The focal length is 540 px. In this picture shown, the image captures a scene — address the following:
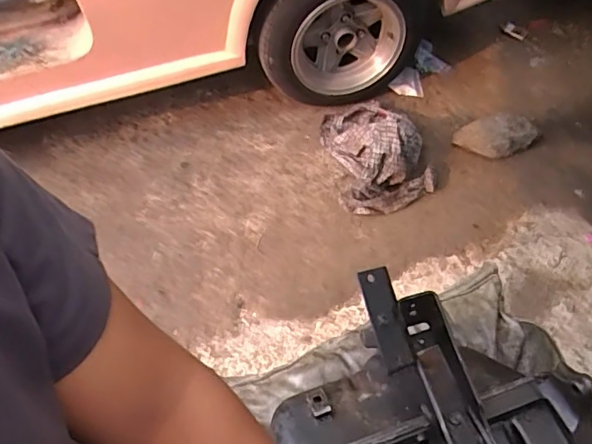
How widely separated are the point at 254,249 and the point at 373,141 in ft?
1.452

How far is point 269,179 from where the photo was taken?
5.332 feet

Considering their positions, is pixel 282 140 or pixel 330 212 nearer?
pixel 330 212

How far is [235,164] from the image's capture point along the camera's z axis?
1.668 meters

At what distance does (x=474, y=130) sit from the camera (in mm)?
1581

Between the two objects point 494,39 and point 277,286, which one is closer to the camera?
point 277,286

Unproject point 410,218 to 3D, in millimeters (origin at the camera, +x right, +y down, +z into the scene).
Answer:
(331, -11, 1524)

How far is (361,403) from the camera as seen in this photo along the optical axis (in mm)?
637

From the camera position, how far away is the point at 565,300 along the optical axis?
53.59 inches

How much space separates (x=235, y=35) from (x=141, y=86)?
0.951ft

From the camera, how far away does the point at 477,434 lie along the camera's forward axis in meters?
0.546

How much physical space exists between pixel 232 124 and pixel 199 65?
0.797ft

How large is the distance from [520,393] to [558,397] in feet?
0.132

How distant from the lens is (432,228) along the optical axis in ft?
4.946

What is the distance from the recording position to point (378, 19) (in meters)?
1.538

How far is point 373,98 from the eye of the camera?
70.23 inches

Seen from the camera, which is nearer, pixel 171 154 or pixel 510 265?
pixel 510 265

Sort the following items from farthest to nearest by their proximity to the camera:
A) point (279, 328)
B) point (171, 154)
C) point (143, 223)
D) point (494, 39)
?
point (494, 39), point (171, 154), point (143, 223), point (279, 328)

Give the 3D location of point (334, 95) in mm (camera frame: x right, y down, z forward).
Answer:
(122, -396, 1678)

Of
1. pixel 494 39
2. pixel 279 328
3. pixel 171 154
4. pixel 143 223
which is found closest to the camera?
pixel 279 328

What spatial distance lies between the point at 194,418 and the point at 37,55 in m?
1.336

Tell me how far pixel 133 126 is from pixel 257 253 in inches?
25.56

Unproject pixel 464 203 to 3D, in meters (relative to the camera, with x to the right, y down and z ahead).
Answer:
(0.494, -0.056, 1.537)
